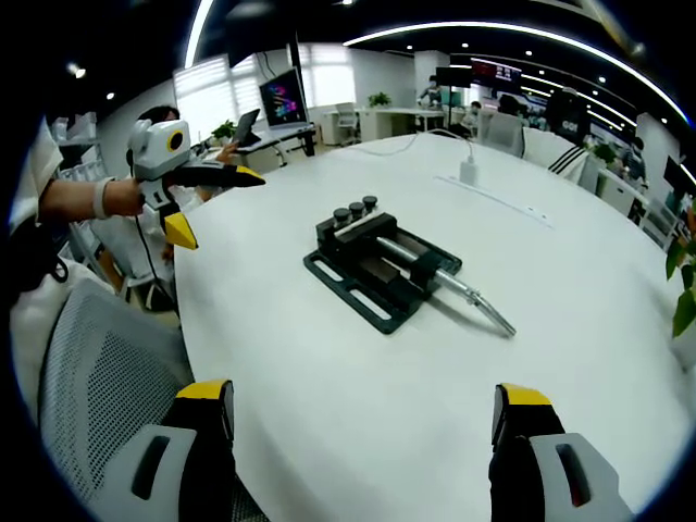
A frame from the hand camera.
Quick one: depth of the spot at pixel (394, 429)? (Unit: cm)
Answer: 14.5
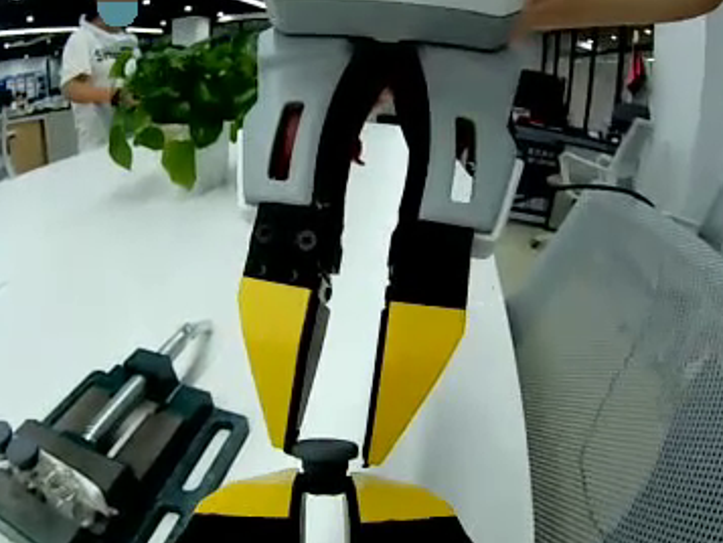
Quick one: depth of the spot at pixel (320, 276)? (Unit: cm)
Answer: 11.6
